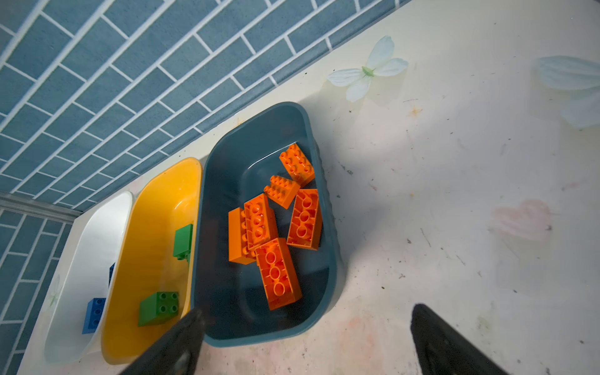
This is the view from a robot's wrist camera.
Prompt: Measured horizontally, which side edge of the photo is a longer distance from the yellow tub located at <151, 271>: left or right?
Response: right

Prompt: To keep the orange brick located at <273, 258> from colliding with the green brick located at <159, 307>, which sideways direction in the image should it not be moved, right or left?
Response: left

Prompt: Looking at a transparency of this image from its reverse side, is the small four-stud blue brick located at <97, 303> to the right or left?
Response: right

Prompt: To push the yellow tub located at <151, 271> off the nearer of the photo's left and right edges, which side of it do I poke, left or right?
Response: right

Prompt: The orange brick located at <273, 258> is not as close as the small four-stud blue brick located at <97, 303> to which side edge of the photo, left or right?
Response: left

